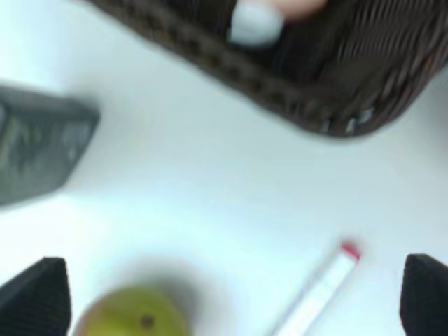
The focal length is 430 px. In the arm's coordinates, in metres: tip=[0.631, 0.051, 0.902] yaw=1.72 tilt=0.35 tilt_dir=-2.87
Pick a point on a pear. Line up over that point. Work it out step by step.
Pear: pixel (133, 311)
Going straight down, the gripper lands at: (231, 202)
Offset right in the image ≈ -0.055 m
Offset up in the image ≈ -0.055 m
Image right, in the arm's axes = (cos(yaw), sin(yaw)) = (cos(1.72), sin(1.72)) = (-0.149, 0.989)
Image up, in the arm's axes = (-sin(yaw), cos(yaw)) = (-0.989, -0.149)
Move = offset right · image right + offset up · image up = -0.055 · (-0.149, 0.989) + (-0.055) · (-0.989, -0.149) = (0.063, -0.046) m
New position = tip + move = (0.631, 0.051) + (0.063, -0.046) = (0.694, 0.005) m
Distance to move = √(0.063² + (-0.046)²) = 0.078 m
Lined up to begin with (within 0.02 m)? 0.078 ≥ 0.02, so no
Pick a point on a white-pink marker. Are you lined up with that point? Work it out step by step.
White-pink marker: pixel (296, 322)
Going straight down, the gripper lands at: (231, 202)
Offset right in the image ≈ 0.041 m
Offset up in the image ≈ -0.074 m
Image right, in the arm's axes = (cos(yaw), sin(yaw)) = (cos(1.72), sin(1.72)) = (-0.149, 0.989)
Image up, in the arm's axes = (-sin(yaw), cos(yaw)) = (-0.989, -0.149)
Move = offset right · image right + offset up · image up = 0.041 · (-0.149, 0.989) + (-0.074) · (-0.989, -0.149) = (0.067, 0.052) m
New position = tip + move = (0.631, 0.051) + (0.067, 0.052) = (0.698, 0.103) m
Distance to move = √(0.067² + 0.052²) = 0.085 m
Lined up (within 0.02 m)? 0.085 ≥ 0.02, so no
